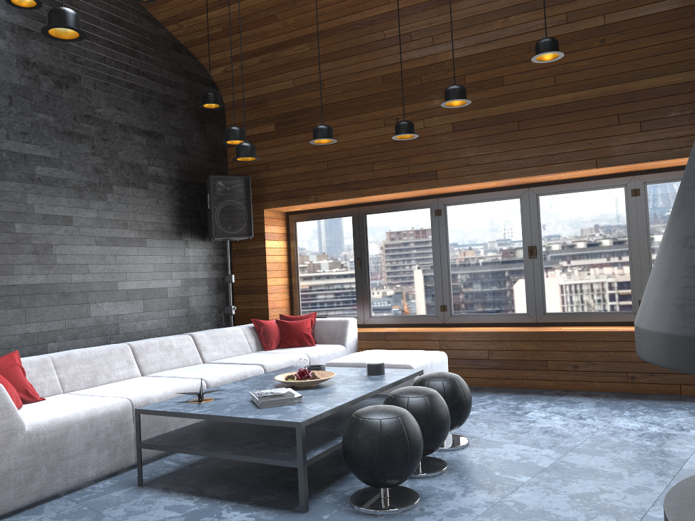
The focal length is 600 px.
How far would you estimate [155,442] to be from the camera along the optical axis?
11.1 feet

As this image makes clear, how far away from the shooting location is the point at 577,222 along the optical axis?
5.80 m

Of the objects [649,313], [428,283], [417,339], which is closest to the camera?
[649,313]

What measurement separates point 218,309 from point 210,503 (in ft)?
13.2

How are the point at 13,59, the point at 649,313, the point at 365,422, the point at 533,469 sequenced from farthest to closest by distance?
the point at 13,59, the point at 533,469, the point at 365,422, the point at 649,313

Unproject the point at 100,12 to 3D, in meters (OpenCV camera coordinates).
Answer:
(-2.35, -2.35, 5.73)

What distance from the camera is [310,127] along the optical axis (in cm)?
670

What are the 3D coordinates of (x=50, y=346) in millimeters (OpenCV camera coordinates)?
(-2500, 733, 5068)

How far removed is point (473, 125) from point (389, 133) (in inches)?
34.8

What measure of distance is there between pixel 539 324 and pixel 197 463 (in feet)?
12.0

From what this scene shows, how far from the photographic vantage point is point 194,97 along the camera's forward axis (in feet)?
22.4

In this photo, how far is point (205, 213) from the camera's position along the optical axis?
6.85m

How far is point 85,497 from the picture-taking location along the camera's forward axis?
324 cm

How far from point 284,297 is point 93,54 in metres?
3.31

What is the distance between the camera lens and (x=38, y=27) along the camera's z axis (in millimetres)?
5147

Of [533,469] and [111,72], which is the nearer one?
[533,469]

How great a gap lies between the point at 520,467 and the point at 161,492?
6.51 ft

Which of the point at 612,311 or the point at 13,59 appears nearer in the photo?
the point at 13,59

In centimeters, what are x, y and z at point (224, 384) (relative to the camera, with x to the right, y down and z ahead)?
(-83, 85, 406)

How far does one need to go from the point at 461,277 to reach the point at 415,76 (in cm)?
213

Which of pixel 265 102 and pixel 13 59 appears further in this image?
pixel 265 102

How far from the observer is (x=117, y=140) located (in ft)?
19.1

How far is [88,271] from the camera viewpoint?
544cm
